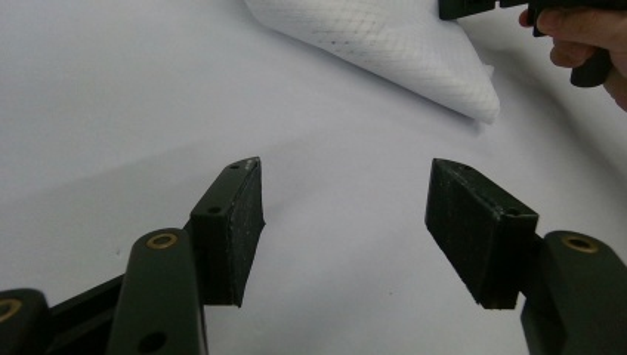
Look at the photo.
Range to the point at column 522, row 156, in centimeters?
roughly 24.5 centimeters
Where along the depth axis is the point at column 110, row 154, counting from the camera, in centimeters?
roughly 12.9 centimeters
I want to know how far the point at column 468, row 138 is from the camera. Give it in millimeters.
roughly 224 millimeters
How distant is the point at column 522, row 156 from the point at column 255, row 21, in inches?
roughly 8.5 inches
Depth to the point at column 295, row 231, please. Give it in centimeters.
roughly 14.8 centimeters
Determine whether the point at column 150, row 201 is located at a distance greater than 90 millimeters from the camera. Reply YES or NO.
YES
